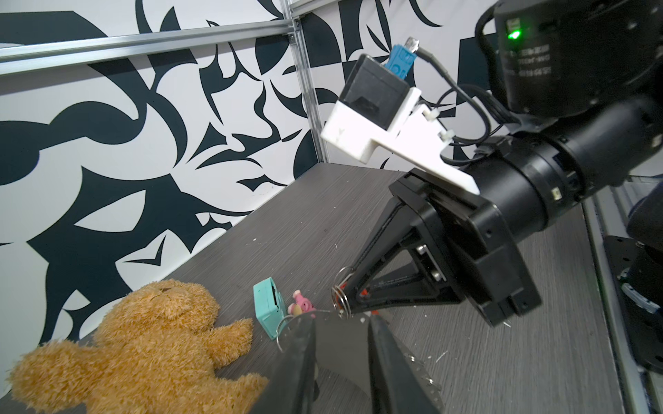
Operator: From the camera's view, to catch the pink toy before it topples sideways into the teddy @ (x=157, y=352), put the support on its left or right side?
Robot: left
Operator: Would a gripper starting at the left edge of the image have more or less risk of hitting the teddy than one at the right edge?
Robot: more
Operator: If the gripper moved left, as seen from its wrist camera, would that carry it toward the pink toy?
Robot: yes
